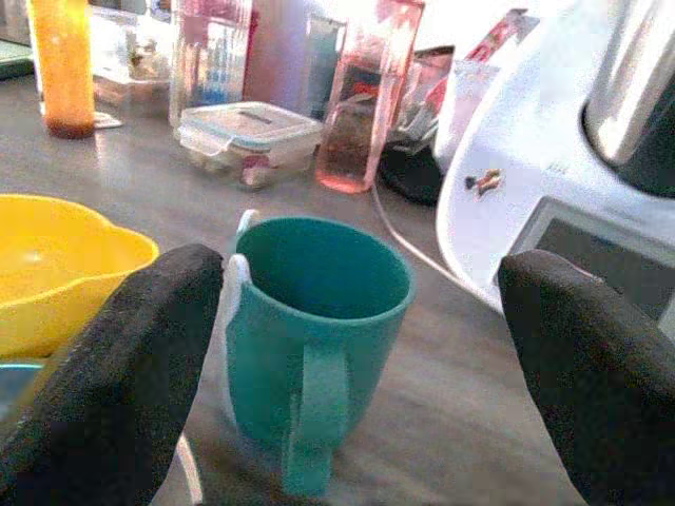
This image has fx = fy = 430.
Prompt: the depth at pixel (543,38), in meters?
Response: 0.388 m.

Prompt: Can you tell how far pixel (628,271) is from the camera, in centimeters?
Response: 29.6 cm.

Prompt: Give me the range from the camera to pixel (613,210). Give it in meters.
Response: 0.316 m.

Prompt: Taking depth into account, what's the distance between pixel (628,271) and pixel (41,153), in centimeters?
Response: 52.6 cm.

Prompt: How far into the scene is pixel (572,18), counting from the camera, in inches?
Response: 15.2 in.

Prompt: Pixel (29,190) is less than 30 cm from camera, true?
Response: No.

